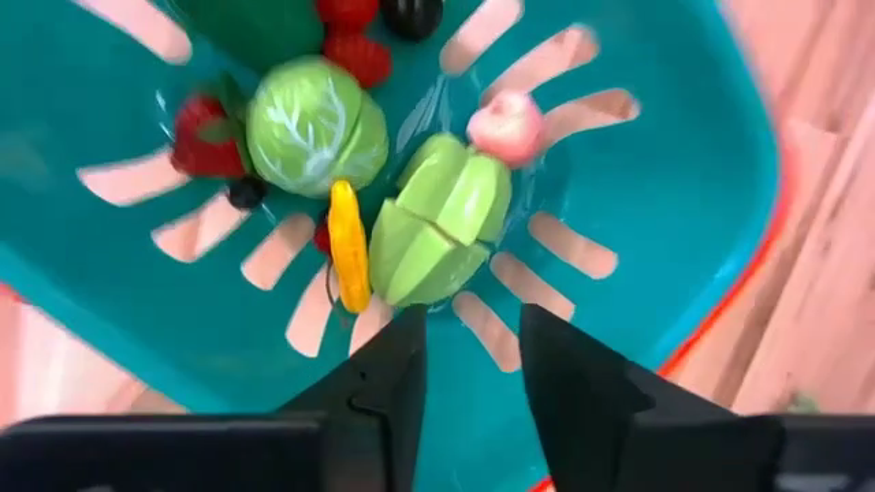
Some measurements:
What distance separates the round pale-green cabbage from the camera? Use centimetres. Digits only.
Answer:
14.6
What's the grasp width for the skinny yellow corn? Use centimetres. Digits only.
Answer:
1.3
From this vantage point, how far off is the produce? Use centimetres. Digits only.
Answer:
16.4
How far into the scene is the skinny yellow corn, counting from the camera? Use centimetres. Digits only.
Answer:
16.7
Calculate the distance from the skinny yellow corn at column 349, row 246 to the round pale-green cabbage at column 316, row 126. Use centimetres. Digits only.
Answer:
4.5
